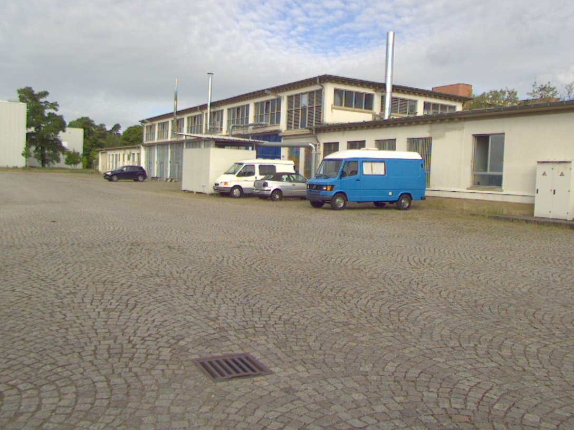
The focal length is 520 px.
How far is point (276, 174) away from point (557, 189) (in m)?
12.4

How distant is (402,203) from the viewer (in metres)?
22.5

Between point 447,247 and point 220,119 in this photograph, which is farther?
point 220,119

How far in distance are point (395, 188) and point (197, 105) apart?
31537 millimetres

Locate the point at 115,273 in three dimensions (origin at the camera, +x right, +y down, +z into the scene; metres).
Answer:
(-2.35, 0.77, 7.06)

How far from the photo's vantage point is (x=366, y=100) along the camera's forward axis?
34.7 m

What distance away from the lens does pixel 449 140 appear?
2391 cm

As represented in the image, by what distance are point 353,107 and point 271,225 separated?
73.6ft

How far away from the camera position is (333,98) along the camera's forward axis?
3373cm

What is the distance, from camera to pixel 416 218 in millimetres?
16593

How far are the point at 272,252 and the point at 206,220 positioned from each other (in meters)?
4.22

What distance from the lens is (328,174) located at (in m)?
20.8

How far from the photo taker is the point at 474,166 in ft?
75.3

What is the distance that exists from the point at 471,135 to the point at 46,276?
20334 millimetres

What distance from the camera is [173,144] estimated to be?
56.9 m

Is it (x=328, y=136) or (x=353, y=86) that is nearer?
(x=328, y=136)

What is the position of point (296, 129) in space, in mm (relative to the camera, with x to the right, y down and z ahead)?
(624, -5610, 35381)

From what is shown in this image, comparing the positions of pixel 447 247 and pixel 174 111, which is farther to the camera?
pixel 174 111

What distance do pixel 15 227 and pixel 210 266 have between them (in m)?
4.91

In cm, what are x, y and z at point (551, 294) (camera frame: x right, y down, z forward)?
(359, 104, 731)

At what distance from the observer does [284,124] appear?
3676 centimetres

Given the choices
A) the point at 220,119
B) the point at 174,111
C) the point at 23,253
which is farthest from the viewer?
the point at 174,111

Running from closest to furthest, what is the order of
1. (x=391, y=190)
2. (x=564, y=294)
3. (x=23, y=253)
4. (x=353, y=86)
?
(x=564, y=294)
(x=23, y=253)
(x=391, y=190)
(x=353, y=86)
